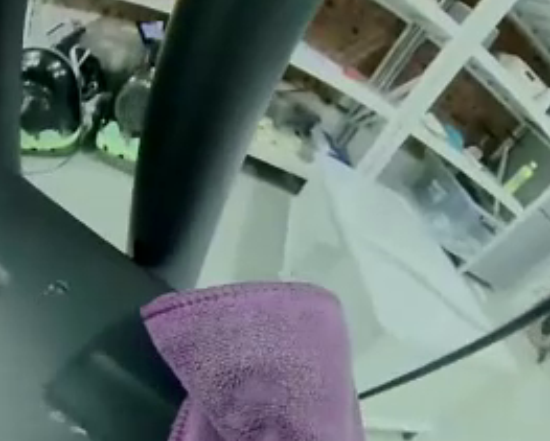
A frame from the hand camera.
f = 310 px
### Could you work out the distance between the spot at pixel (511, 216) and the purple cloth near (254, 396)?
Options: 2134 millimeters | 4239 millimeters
2134 millimeters

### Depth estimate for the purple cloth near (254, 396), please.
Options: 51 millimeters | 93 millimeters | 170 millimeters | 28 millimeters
93 millimeters

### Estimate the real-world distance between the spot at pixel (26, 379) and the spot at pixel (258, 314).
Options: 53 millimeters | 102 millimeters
102 millimeters

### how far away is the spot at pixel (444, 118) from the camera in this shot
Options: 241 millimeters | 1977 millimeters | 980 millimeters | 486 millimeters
1977 millimeters

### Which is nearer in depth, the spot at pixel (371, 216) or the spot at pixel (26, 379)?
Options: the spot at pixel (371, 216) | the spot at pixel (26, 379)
the spot at pixel (26, 379)

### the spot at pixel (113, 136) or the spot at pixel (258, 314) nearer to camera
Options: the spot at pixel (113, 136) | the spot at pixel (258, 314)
the spot at pixel (258, 314)

